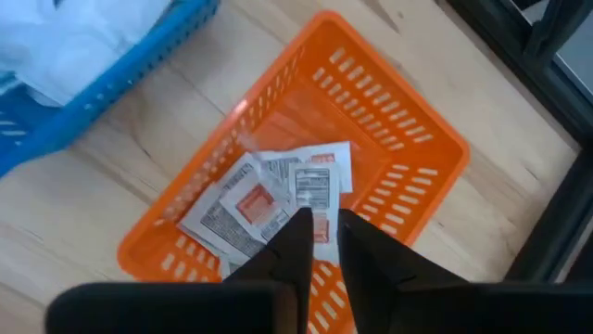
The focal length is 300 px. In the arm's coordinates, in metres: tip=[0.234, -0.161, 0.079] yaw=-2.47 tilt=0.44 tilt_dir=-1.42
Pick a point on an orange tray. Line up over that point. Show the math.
Orange tray: at (389, 139)
Spot straight below the gripper: (282, 197)
Gap right in the picture ≈ 0.072 m
Gap up in the picture ≈ 0.039 m
Picture right, in the arm's axes = (cos(yaw), sin(yaw)) = (cos(-2.47), sin(-2.47)) = (-0.783, -0.622)
Picture up, in the arm's axes = (-sin(yaw), cos(yaw)) = (0.622, -0.783)
Move = gap right × picture right + gap up × picture up = 0.072 × (-0.783, -0.622) + 0.039 × (0.622, -0.783) = (-0.032, -0.075) m
Target = tip + move = (0.234, -0.161) + (-0.032, -0.075) = (0.202, -0.236) m
Length of the move = √((-0.032)² + (-0.075)²) = 0.082 m
Lined up before moving (within 0.02 m)? 0.082 ≥ 0.02, so no
